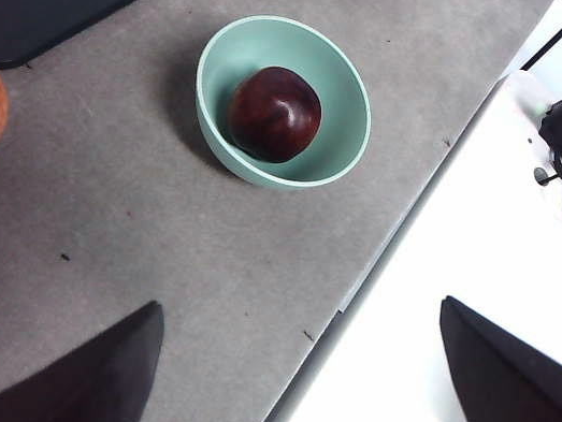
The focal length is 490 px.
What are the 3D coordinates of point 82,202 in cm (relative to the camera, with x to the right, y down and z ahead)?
(-11.9, -0.5, 29.9)

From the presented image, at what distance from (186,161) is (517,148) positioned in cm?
32.3

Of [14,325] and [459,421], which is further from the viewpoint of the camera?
[459,421]

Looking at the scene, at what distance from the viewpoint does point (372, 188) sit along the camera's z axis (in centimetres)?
38.5

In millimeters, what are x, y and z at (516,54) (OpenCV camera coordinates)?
(249, -166, 504)

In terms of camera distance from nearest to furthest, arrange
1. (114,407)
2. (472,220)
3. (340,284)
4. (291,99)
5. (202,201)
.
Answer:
(114,407) → (291,99) → (202,201) → (340,284) → (472,220)

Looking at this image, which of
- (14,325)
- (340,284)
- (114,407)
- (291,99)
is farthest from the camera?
(340,284)

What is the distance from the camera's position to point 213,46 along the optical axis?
1.003 feet

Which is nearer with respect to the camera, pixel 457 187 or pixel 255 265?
pixel 255 265

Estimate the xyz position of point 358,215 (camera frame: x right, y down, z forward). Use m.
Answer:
(0.060, 0.003, 0.373)

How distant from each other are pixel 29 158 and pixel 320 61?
0.654 feet

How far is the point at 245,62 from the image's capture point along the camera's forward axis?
34.5cm

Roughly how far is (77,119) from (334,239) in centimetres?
19.0

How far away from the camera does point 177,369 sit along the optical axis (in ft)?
0.968

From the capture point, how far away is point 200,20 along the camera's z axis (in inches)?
14.38

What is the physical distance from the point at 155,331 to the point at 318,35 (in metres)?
0.271

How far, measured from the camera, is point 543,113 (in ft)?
1.622

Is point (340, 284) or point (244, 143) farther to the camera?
point (340, 284)

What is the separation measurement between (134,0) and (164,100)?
0.078 metres

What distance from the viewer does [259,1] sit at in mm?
392

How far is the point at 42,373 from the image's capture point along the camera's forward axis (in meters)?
0.090

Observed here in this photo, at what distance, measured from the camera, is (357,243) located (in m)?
0.366

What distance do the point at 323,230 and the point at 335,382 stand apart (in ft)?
0.344
